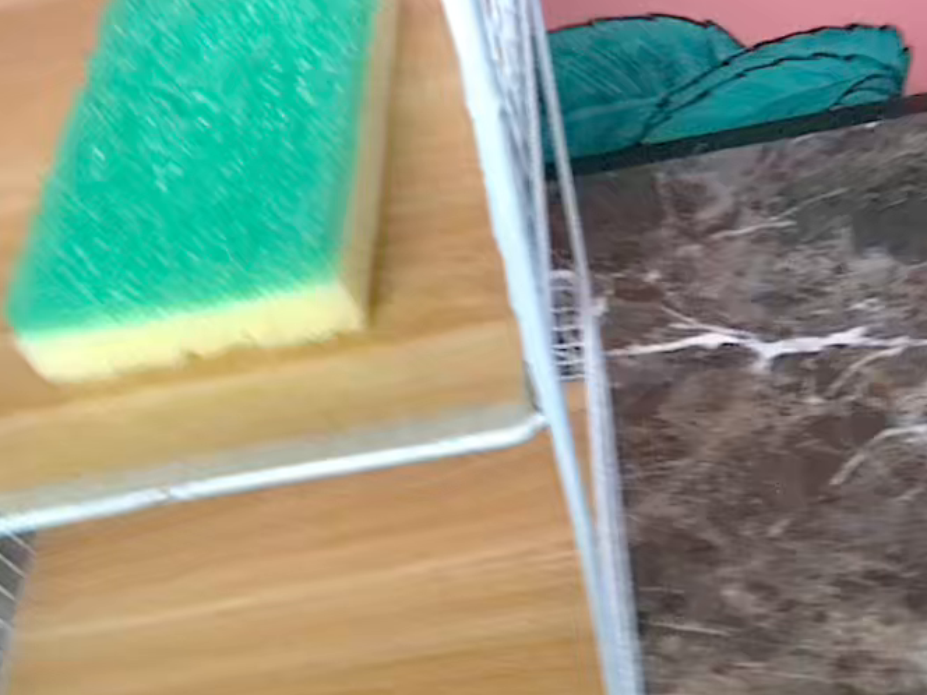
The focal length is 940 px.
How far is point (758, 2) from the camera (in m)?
0.55
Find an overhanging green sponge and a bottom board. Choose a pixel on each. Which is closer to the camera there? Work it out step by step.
Overhanging green sponge: at (203, 233), depth ≈ 18.6 cm
Bottom board: at (314, 658), depth ≈ 42.3 cm
Depths: 18.6 < 42.3
Closer to the camera: overhanging green sponge
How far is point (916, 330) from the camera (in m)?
0.49
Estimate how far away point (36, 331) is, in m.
0.18
